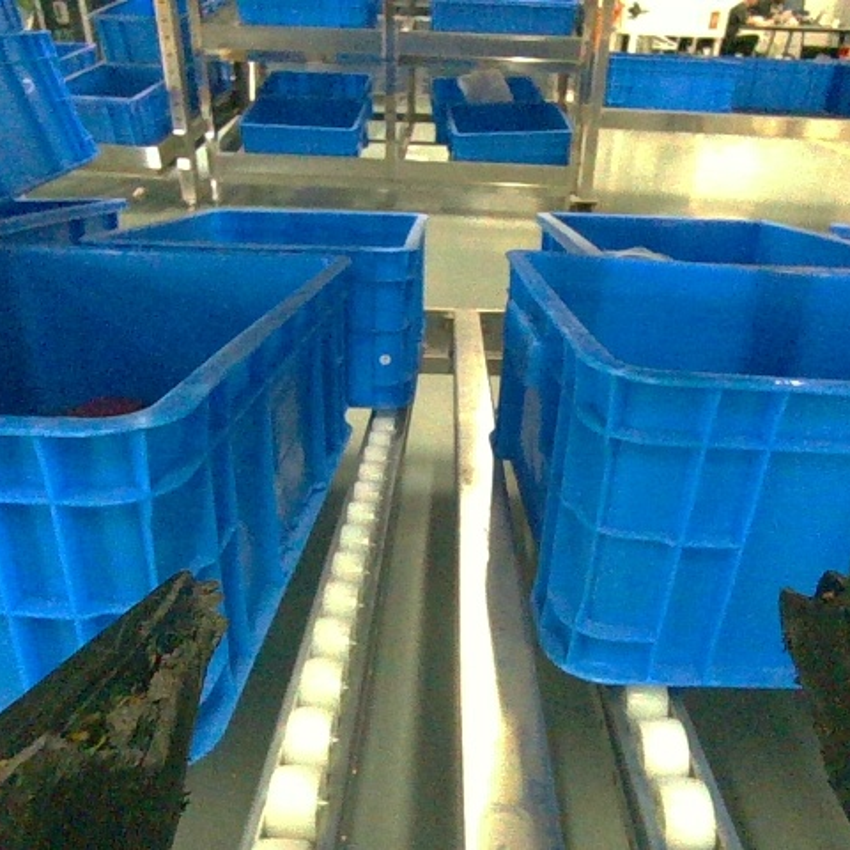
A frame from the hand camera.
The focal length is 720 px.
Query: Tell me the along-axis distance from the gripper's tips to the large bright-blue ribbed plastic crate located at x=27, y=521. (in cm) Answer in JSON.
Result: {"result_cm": 12.8}
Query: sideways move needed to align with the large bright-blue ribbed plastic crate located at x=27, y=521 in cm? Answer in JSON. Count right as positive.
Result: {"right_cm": -15.8}
